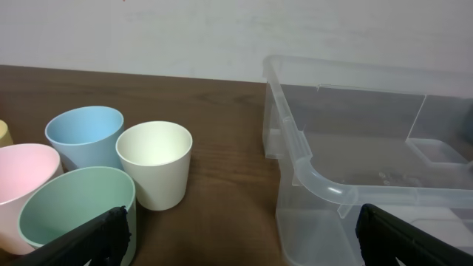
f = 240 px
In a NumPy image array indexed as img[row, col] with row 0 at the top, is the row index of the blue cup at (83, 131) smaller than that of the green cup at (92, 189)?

yes

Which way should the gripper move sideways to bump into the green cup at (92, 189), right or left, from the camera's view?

left

